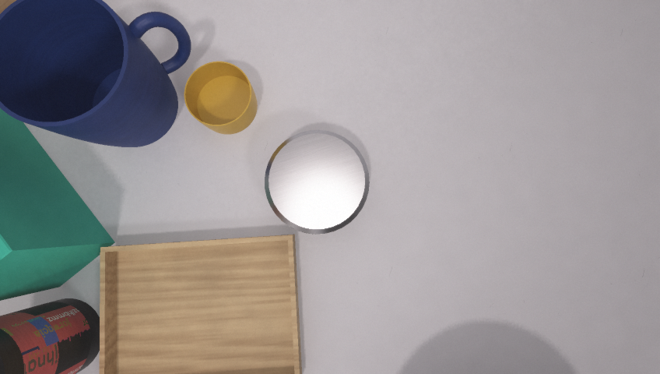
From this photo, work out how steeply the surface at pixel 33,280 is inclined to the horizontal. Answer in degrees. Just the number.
90
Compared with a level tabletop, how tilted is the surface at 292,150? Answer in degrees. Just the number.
0
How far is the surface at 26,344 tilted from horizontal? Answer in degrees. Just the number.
90
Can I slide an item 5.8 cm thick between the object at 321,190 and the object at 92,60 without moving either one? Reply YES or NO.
YES.
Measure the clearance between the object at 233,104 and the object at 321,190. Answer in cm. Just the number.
4.0
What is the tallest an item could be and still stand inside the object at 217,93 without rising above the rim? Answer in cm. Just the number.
2.5
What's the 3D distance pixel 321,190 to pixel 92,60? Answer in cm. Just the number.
22.6
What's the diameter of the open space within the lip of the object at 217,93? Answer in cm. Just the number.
5.4
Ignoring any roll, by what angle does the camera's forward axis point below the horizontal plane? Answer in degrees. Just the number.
84
